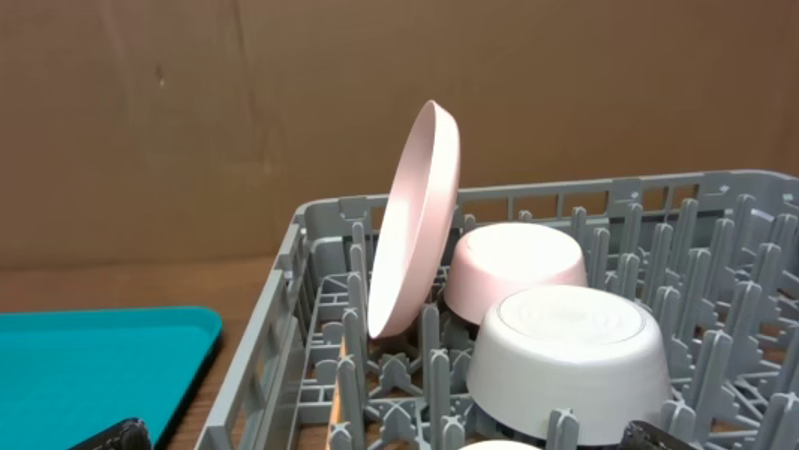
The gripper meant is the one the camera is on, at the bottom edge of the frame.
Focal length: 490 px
How far forward, along the gripper's axis, is the bowl @ (568, 351) from the tips of the jaws in cm? Answer: 13.7 cm
how much do we shift the wrist sideways to center the fingers on the bowl @ (568, 351)
(in cm) Answer: 9.4 cm right
